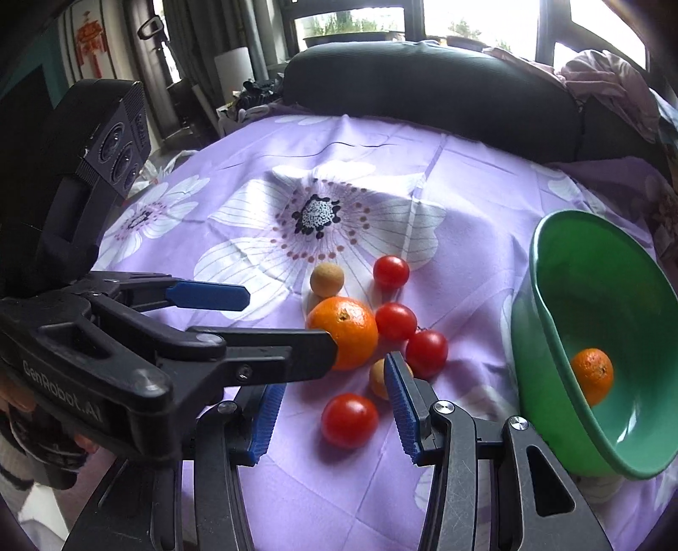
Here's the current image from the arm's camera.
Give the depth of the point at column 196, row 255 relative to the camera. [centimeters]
about 21.6 centimeters
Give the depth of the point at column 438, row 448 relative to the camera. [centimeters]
about 6.4 centimeters
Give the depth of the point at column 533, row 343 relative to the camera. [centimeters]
about 10.5 centimeters
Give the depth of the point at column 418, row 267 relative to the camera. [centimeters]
about 20.6 centimeters
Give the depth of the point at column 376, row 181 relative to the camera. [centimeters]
about 26.0 centimeters
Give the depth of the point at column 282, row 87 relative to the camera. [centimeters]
about 57.9 centimeters
